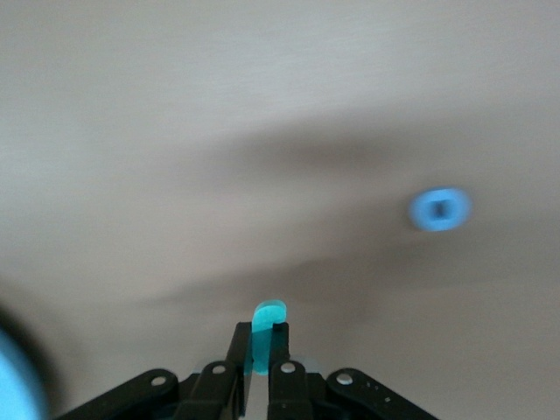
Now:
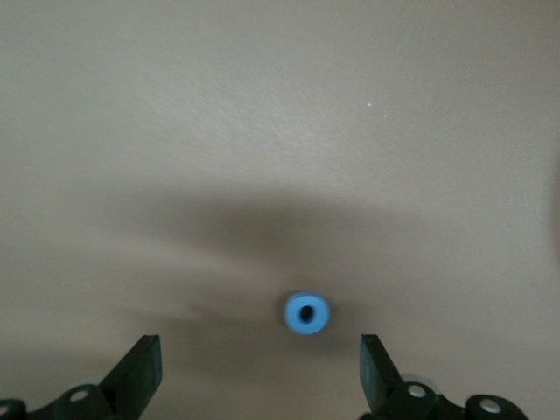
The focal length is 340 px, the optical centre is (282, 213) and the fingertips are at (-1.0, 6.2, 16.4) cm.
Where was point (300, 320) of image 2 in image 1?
[436, 218]
